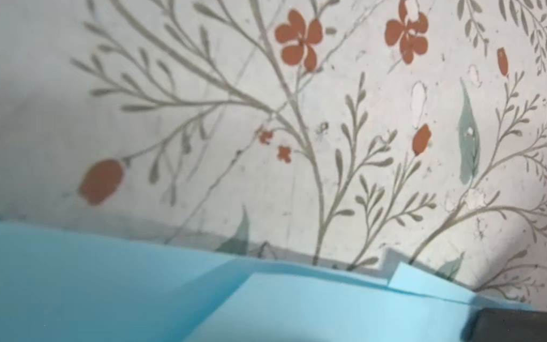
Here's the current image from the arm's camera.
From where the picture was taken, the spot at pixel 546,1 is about five inches away.
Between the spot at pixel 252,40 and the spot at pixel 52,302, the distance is two inches.
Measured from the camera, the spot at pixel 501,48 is five inches away.
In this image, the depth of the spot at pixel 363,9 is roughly four inches.
